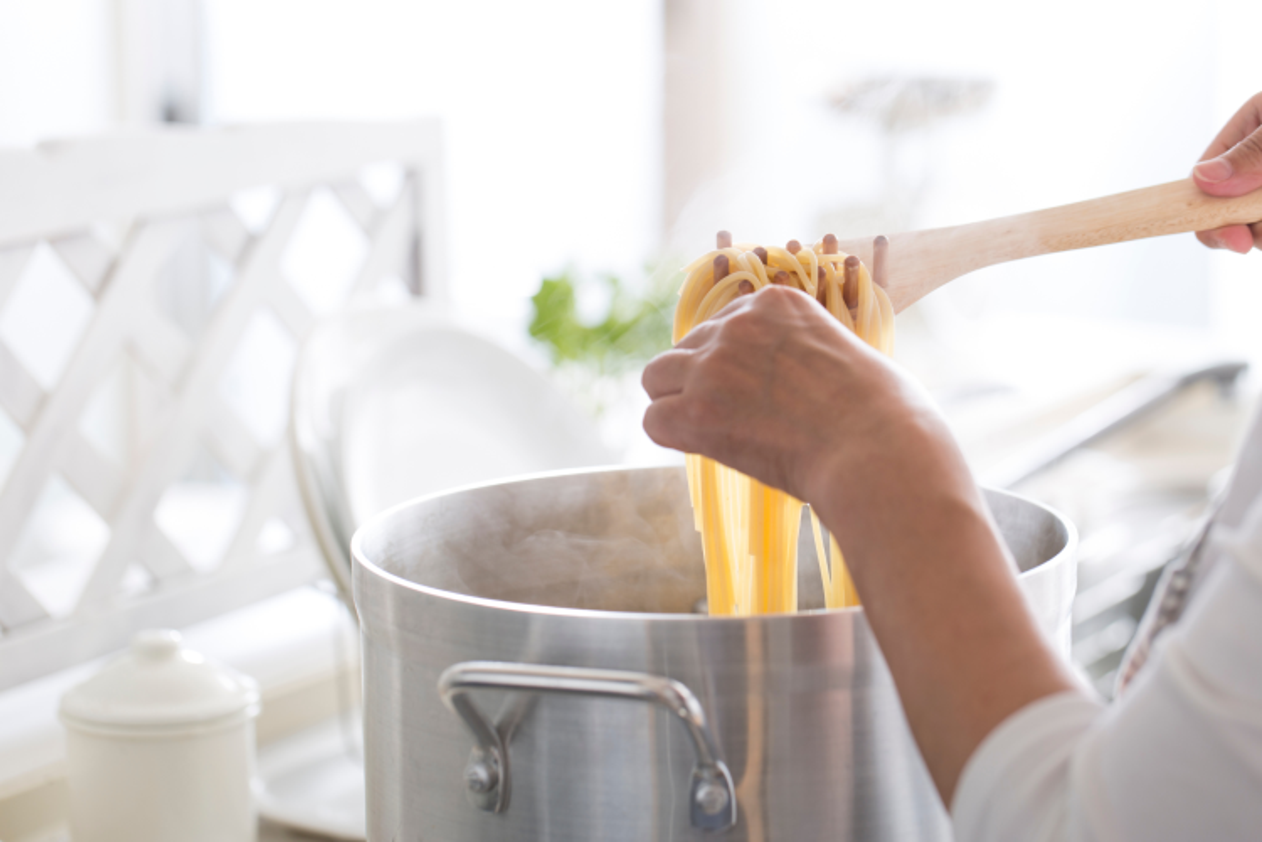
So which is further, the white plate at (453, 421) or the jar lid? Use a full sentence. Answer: Comparing the jar lid and the white plate at (453, 421), the more distant object is the white plate.
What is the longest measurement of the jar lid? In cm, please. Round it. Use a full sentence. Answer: Tip to tip, the jar lid measures about 9 cm.
